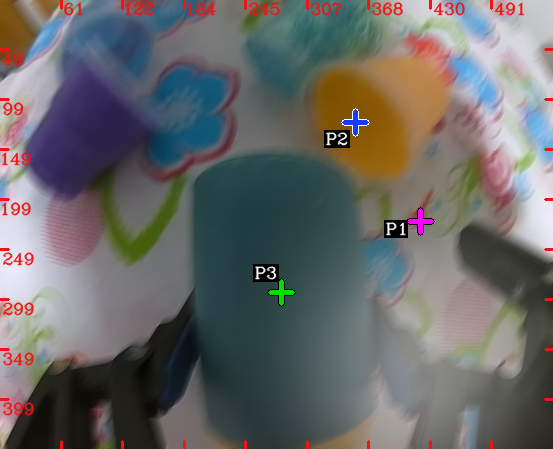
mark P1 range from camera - 17.5 cm
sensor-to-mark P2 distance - 15.7 cm
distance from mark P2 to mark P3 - 12.0 cm
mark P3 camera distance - 8.0 cm
